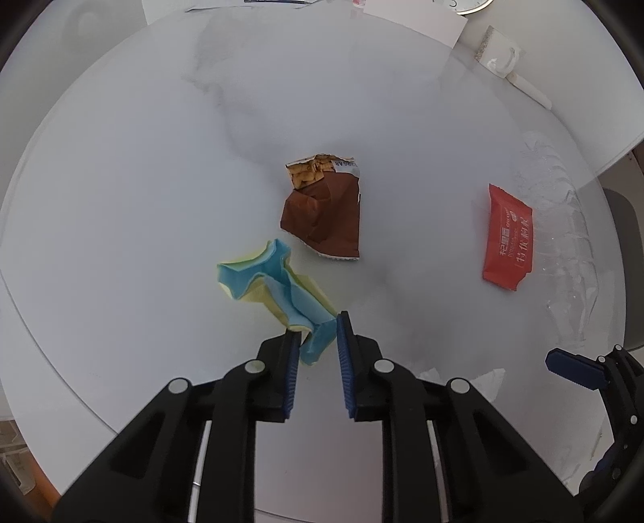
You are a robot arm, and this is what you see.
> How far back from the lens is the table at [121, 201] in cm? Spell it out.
Fifteen centimetres
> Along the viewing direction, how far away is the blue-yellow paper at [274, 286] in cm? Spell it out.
Eleven centimetres
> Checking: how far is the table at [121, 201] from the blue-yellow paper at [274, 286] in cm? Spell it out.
Fifteen centimetres
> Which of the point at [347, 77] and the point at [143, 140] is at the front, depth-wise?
The point at [143, 140]
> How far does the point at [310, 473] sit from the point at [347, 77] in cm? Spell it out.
Thirty-four centimetres
